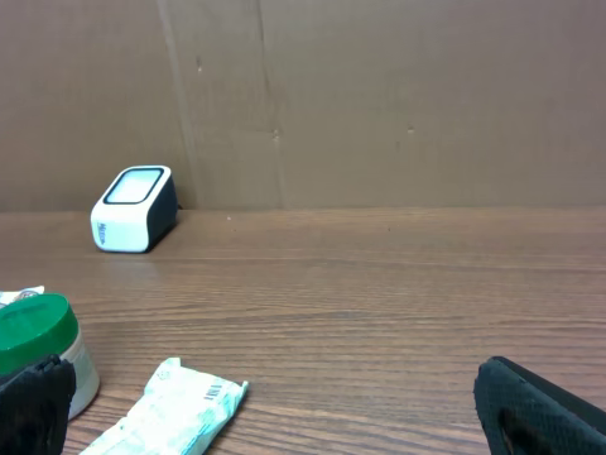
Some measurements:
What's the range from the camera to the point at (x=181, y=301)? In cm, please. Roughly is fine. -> Looks like 45cm.
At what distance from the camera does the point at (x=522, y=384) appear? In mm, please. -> Depth: 80mm.
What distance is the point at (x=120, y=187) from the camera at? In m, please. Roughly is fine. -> Looks like 0.58m.
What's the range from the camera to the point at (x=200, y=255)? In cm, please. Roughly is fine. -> Looks like 54cm.
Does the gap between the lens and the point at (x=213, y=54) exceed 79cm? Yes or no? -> No.
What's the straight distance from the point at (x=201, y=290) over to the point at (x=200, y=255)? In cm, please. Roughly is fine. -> Around 8cm, point to point.
